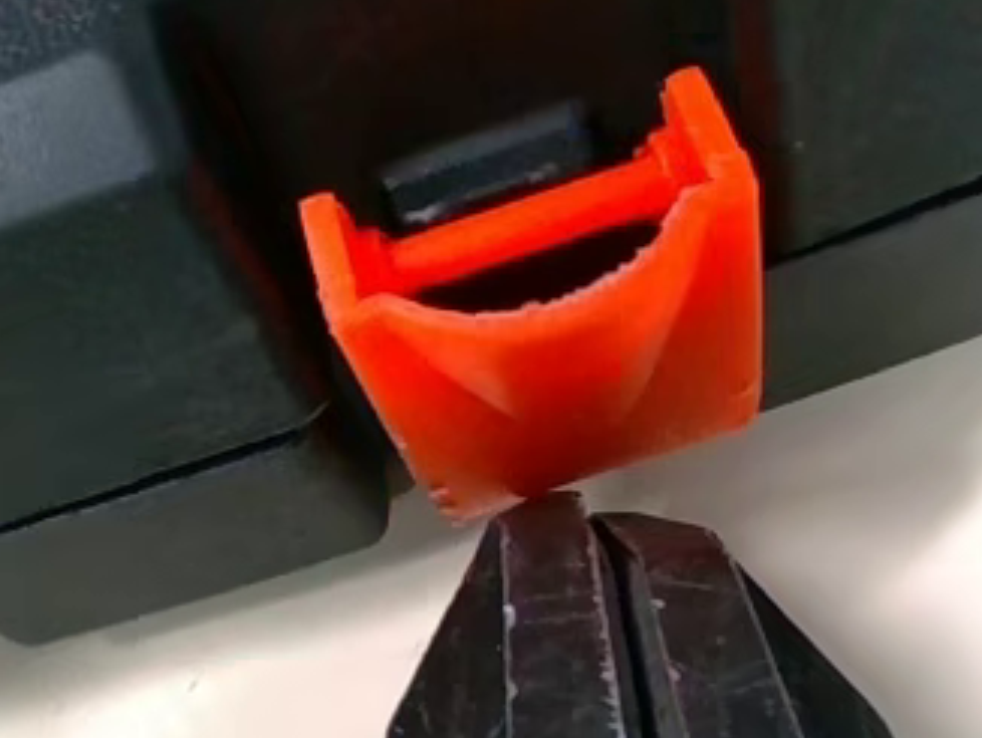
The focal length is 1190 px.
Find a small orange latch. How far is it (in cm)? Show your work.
Location: (519, 402)
Endpoints: (357, 370), (756, 233)
Apparent size = sqrt((756 - 357)^2 + (370 - 233)^2) = 422 px
True size: about 2.7 cm
Distance from the camera = focal length * true size / apparent size = 1190 * 2.7 / 422 = 7.6 cm
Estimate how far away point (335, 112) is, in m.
0.074
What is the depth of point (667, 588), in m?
0.089
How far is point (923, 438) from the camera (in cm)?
10.9
